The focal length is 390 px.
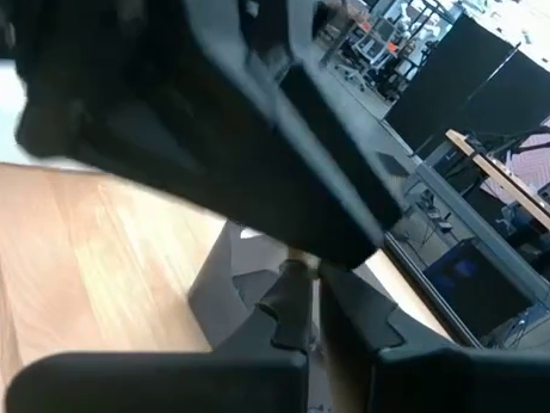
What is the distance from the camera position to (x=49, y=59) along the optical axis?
0.07 meters

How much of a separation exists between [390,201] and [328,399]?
0.27 metres

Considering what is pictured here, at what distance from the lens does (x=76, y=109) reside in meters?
0.08

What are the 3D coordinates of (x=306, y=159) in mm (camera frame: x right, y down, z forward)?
(7, -10, 83)

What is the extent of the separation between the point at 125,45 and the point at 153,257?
27.1 centimetres

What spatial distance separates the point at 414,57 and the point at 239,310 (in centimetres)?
401.0

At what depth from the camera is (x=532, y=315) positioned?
2.38m

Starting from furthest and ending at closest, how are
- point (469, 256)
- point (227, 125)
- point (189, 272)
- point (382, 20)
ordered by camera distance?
point (382, 20)
point (469, 256)
point (189, 272)
point (227, 125)

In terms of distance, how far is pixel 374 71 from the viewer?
154.35 inches

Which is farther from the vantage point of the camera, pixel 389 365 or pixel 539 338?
pixel 539 338

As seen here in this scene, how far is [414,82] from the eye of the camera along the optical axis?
129.10 inches

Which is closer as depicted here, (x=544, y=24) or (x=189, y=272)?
(x=189, y=272)

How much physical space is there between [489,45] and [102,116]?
11.709ft

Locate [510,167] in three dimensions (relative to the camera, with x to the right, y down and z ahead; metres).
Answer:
(1.823, -0.300, 3.002)

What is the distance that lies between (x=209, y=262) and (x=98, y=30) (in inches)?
9.23

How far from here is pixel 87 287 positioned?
0.896 ft

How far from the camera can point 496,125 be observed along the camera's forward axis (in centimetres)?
296.7

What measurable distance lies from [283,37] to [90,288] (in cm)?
23.4

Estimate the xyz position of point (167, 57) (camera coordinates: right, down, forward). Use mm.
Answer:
(-22, -30, 80)

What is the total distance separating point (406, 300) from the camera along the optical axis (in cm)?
53.5

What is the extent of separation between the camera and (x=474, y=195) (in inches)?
111.23

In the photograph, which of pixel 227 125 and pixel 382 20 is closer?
pixel 227 125

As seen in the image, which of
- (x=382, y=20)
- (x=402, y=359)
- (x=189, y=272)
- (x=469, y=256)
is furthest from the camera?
(x=382, y=20)
